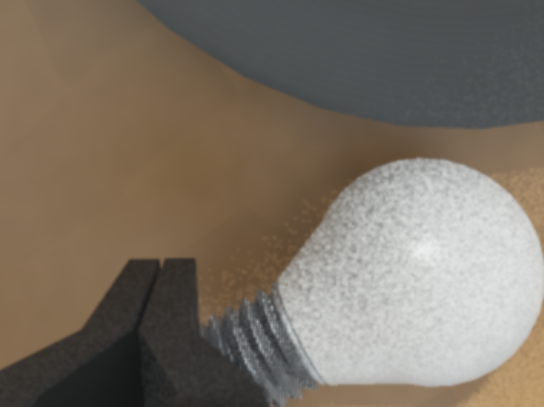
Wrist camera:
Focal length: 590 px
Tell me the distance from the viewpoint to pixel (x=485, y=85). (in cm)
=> 13.1 cm
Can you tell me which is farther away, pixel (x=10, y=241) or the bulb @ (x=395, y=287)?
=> pixel (x=10, y=241)
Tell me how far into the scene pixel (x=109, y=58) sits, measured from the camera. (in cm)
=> 14.0 cm
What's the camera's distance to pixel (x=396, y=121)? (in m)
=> 0.130 m
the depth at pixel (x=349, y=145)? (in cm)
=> 15.2 cm
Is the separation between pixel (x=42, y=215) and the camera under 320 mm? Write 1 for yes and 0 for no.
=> 1
